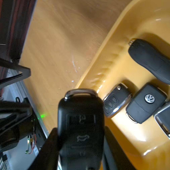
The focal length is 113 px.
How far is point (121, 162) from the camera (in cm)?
6.2
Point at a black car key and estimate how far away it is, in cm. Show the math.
Pixel: (80, 122)
Endpoints: (57, 129), (104, 129)
Span in the image = 104 − 57 = 47 px
True span ≈ 3.1 cm
Depth = focal length × true span / span in the image = 113 × 3.1 / 47 = 7.5 cm
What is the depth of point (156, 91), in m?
0.160
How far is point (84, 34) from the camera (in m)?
0.261
